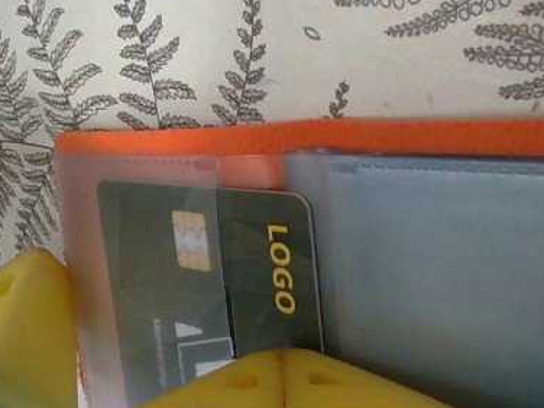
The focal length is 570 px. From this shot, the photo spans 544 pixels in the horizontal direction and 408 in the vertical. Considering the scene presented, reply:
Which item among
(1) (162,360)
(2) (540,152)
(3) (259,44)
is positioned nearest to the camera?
(2) (540,152)

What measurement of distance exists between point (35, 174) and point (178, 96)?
0.188ft

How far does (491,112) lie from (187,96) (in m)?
0.058

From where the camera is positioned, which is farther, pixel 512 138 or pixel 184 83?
pixel 184 83

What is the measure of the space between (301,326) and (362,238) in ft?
0.068

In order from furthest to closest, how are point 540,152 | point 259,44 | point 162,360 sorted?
point 162,360
point 259,44
point 540,152

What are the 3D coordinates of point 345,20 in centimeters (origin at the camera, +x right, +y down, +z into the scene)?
(1.2, -2.9, 8.7)

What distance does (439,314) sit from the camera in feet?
0.277

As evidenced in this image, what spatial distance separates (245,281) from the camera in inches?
4.09

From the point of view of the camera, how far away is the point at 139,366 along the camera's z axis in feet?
0.424

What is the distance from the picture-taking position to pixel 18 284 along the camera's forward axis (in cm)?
12.3

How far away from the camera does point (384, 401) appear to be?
0.074 meters

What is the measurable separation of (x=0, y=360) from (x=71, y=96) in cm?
5.9

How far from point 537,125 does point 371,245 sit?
0.030 meters

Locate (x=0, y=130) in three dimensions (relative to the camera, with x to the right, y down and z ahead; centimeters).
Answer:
(-7.4, -2.0, 15.2)

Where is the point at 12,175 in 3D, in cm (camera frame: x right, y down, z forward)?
(-7.1, -0.8, 15.3)

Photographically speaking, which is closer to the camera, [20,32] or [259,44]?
[259,44]

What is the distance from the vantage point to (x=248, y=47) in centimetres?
9.9

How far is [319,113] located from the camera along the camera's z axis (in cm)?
9.4

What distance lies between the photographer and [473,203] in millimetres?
78

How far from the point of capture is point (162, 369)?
124 mm

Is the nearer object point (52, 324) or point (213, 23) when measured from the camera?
point (213, 23)

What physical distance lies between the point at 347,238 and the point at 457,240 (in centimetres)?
1.7
